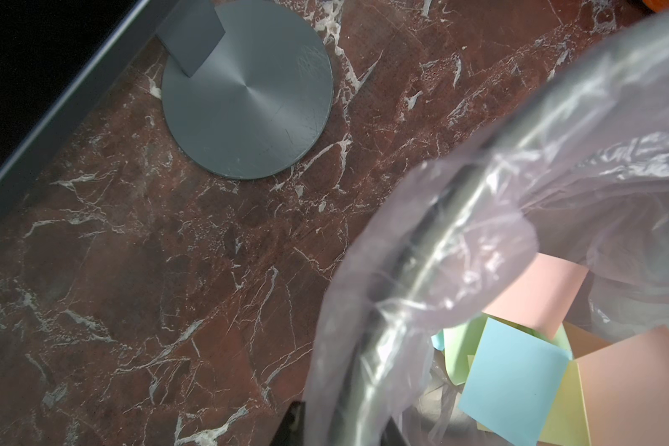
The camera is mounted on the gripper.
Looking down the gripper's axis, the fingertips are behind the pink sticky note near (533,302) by 4.0 inches.
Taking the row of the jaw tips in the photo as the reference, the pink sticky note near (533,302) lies above it.
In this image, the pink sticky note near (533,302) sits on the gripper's right.
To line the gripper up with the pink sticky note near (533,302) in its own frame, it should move 5.6 inches right and 1.3 inches down.
